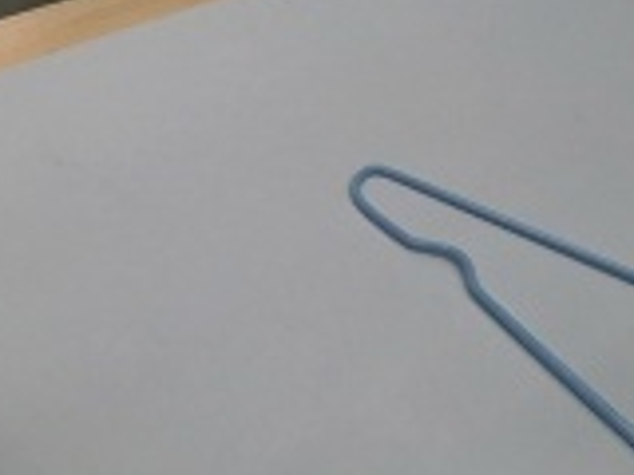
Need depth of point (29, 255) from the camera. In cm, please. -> around 34.4cm
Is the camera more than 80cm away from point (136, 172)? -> no
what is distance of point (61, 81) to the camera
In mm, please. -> around 451mm
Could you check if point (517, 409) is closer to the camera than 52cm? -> yes
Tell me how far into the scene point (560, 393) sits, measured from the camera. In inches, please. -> around 12.3in
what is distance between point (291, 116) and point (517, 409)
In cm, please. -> around 20.0cm
